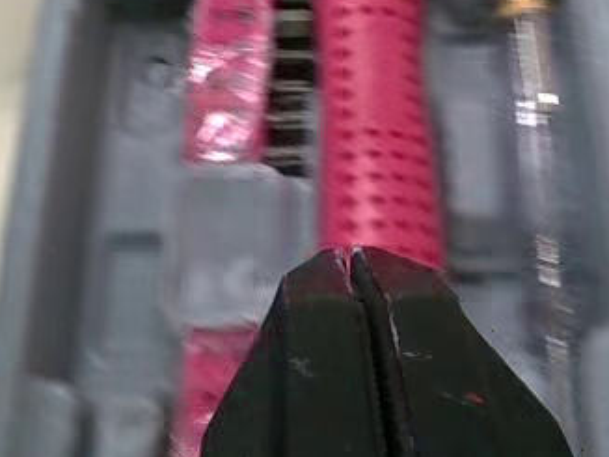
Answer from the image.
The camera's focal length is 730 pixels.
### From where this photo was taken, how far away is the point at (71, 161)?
151 mm

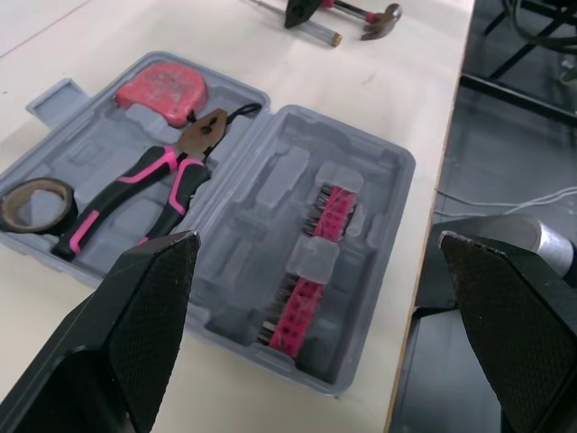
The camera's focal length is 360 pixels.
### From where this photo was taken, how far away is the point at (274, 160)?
272 mm

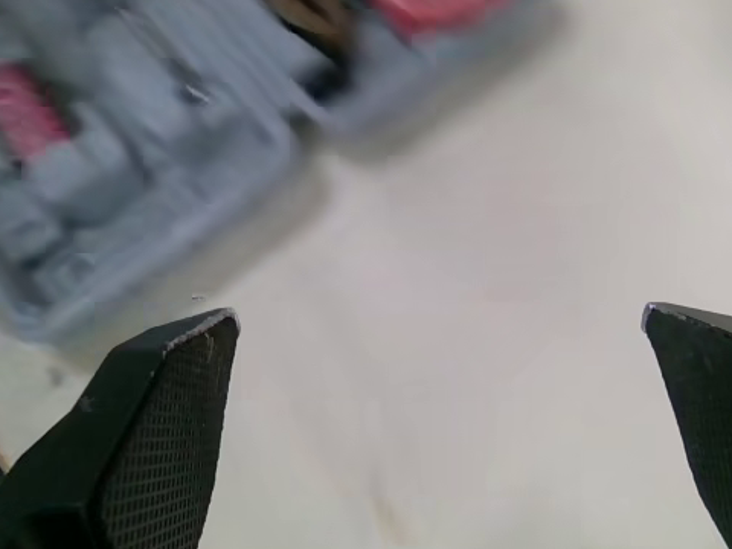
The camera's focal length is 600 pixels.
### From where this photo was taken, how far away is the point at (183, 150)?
224 mm

